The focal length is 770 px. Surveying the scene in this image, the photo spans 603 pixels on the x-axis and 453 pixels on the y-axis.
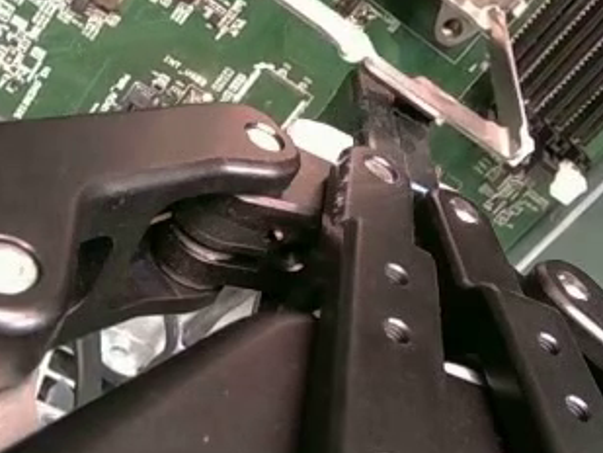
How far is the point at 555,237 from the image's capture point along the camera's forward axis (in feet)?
0.748

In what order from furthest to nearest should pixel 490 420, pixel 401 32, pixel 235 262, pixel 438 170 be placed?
1. pixel 438 170
2. pixel 401 32
3. pixel 235 262
4. pixel 490 420

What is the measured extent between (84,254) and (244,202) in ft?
0.079

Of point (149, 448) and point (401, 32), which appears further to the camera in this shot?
point (401, 32)

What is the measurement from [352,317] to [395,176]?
46mm

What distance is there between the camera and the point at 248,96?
0.685 ft

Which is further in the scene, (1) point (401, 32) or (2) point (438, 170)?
(2) point (438, 170)

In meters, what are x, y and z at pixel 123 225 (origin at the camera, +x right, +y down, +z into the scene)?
(-0.022, 0.000, 0.096)

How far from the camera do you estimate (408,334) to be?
86mm

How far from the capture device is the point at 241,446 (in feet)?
0.233

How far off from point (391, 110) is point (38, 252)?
9.4 cm

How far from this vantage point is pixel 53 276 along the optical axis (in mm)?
73

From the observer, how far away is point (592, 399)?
0.293 feet

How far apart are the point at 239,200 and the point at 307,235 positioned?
1.4cm

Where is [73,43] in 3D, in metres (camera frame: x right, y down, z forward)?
(-0.059, -0.048, 0.198)

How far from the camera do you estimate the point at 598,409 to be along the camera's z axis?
88 millimetres

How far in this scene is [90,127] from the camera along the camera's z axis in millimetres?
97

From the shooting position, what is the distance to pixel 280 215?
4.52 inches

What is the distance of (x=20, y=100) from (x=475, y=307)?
0.149 metres

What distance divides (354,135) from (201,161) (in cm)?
4.9

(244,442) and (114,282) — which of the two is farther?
(114,282)

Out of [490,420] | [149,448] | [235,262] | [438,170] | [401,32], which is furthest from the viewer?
[438,170]

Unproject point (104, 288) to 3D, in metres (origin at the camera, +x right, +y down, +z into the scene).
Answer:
(-0.025, 0.008, 0.100)
